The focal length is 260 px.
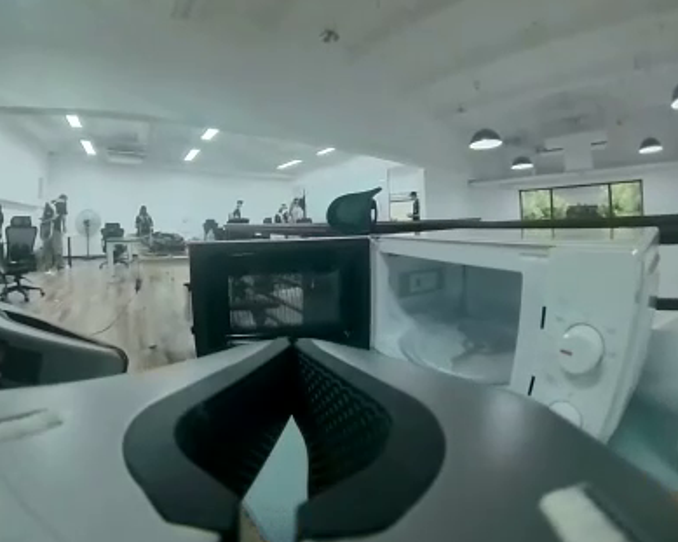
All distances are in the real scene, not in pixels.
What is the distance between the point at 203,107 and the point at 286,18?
129.4cm

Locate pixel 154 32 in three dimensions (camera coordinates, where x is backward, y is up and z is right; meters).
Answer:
(-1.450, 2.203, -1.709)

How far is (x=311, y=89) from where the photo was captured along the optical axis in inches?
102.55

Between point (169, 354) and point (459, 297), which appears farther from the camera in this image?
point (169, 354)

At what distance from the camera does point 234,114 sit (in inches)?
95.94

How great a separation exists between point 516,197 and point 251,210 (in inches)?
202.52

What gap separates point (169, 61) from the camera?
68.01 inches

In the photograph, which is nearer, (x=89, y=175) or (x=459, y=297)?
(x=459, y=297)

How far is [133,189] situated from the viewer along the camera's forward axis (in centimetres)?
314.3

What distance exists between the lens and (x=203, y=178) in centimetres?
347.3

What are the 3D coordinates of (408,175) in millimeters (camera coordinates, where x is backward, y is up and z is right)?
(-4771, 1761, 1363)

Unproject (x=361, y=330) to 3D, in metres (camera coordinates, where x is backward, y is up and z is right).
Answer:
(-0.550, -0.120, 0.047)

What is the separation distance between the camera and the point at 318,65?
2.368m

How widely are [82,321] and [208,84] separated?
2.923 metres

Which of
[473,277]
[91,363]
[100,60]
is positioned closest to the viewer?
[91,363]

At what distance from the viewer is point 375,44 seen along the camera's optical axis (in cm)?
229.3

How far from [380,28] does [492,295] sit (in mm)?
3024

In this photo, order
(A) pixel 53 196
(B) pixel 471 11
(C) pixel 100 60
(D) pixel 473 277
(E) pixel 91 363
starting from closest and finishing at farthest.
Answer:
1. (E) pixel 91 363
2. (D) pixel 473 277
3. (C) pixel 100 60
4. (B) pixel 471 11
5. (A) pixel 53 196

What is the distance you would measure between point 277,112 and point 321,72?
70.4cm

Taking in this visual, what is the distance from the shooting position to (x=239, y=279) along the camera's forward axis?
464mm

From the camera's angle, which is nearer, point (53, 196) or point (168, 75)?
point (168, 75)

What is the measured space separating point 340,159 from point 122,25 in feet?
12.038

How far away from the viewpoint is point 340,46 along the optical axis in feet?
7.316
